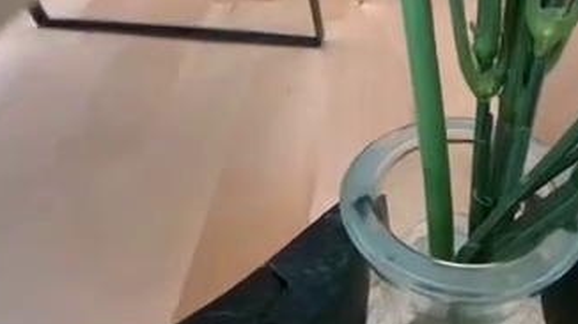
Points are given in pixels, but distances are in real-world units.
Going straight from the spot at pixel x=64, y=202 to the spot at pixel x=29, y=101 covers 9.6 cm.
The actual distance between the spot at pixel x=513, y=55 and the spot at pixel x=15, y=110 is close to 33.9 cm.
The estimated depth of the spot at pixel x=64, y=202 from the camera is 29.7 cm.
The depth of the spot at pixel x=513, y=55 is 7.6 cm.
